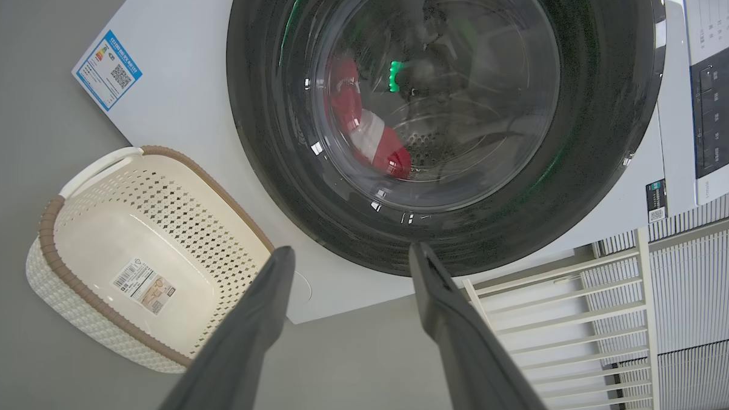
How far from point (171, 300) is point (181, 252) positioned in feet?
0.26

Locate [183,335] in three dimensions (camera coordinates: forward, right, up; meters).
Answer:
(0.444, -0.277, -0.200)

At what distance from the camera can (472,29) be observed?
1.157 ft

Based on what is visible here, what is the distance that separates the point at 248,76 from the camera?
0.34 metres

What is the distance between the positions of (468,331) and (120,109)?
55.7cm

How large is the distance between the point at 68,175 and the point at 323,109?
1.209 ft

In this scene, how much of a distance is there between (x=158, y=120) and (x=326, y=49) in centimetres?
27.4

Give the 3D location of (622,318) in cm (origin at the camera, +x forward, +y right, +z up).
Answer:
(148.3, 131.6, -57.9)

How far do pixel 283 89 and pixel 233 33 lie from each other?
0.08m

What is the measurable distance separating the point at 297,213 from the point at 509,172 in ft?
0.97

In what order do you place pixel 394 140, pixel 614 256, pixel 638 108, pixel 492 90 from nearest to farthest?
pixel 638 108 → pixel 492 90 → pixel 394 140 → pixel 614 256

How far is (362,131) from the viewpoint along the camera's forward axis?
48.2 cm

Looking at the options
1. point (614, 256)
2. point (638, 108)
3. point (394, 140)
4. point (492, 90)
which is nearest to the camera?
point (638, 108)

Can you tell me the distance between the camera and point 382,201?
17.58 inches

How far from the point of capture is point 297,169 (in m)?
0.40

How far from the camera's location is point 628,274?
4.510ft

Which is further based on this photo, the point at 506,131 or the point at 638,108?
the point at 506,131

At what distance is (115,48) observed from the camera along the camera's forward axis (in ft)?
1.24

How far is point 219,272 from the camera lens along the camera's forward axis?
514mm

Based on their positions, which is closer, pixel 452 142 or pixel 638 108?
pixel 638 108

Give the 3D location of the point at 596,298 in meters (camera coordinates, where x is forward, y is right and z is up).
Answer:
(1.504, 1.187, -0.482)

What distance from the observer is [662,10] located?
253 mm

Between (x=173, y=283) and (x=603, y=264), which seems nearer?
(x=173, y=283)
